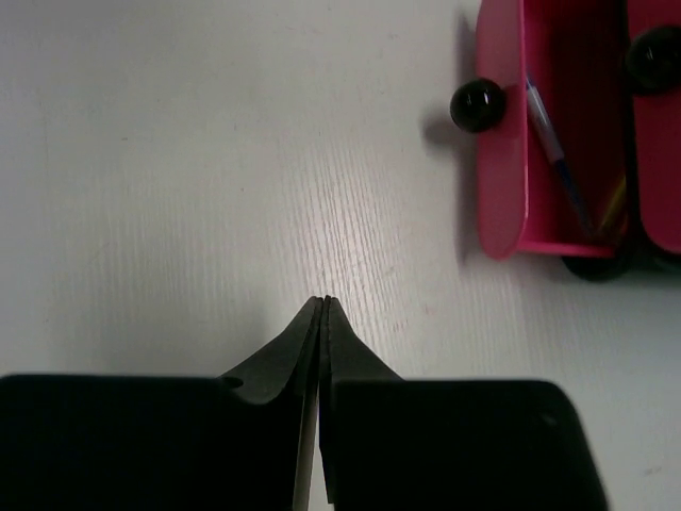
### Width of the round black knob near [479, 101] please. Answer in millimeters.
30 millimeters

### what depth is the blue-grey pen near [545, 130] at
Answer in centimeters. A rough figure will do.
26 centimeters

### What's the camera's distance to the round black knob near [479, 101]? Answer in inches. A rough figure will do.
9 inches

